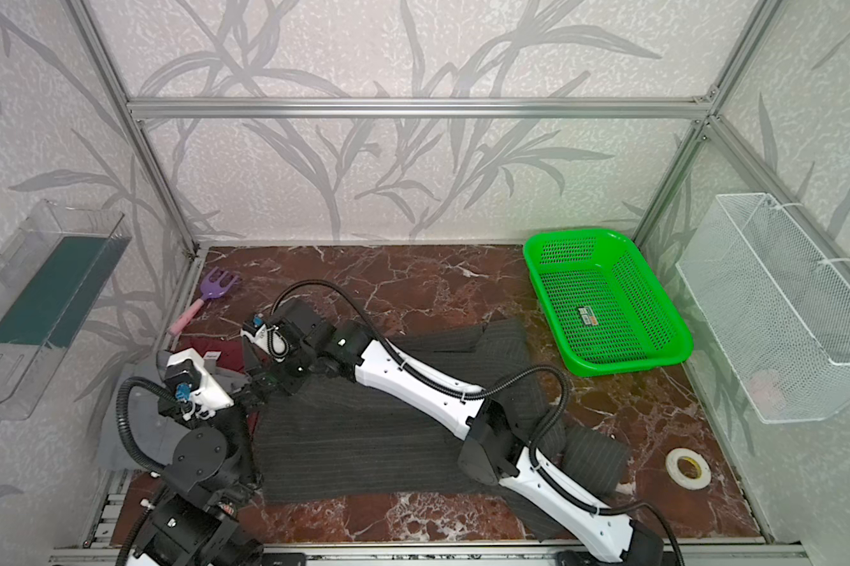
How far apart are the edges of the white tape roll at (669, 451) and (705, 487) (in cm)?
8.0
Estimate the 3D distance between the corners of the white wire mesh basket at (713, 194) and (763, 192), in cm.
9.6
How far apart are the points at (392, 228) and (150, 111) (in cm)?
61.5
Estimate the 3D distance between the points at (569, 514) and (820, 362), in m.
0.383
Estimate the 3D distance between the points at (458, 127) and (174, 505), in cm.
87.4
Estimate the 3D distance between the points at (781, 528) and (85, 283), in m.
1.226
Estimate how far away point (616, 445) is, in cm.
87.6
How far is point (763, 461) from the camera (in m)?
0.874
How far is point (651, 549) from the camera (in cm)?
66.2
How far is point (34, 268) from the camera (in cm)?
75.2
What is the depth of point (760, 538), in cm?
81.4
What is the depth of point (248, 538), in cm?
68.0
